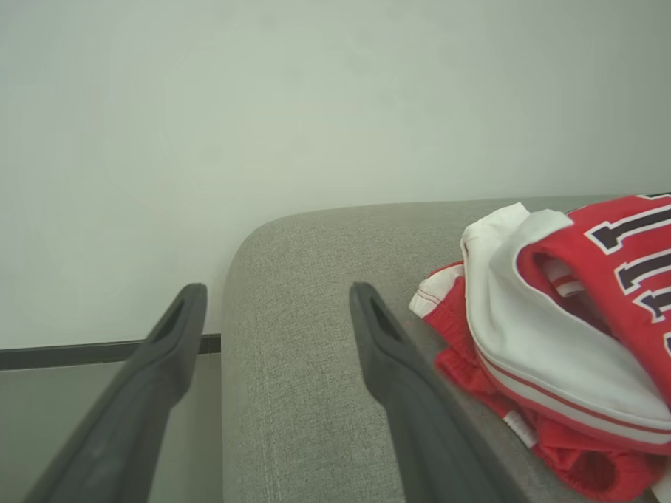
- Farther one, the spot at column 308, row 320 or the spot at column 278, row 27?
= spot at column 278, row 27
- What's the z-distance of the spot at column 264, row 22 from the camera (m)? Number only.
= 0.384
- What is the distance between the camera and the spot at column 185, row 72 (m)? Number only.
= 0.394
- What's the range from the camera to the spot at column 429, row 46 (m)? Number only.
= 0.427
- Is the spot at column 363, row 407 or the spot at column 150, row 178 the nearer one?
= spot at column 363, row 407
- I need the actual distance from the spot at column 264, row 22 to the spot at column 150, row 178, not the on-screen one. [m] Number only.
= 0.224
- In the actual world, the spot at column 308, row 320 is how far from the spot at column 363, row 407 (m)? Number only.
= 0.084
